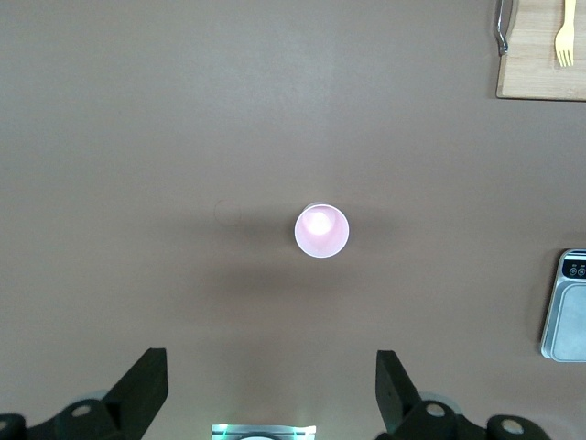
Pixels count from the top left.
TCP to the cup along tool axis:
15.7 inches
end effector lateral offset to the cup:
right by 2.0 inches
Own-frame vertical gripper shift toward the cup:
up
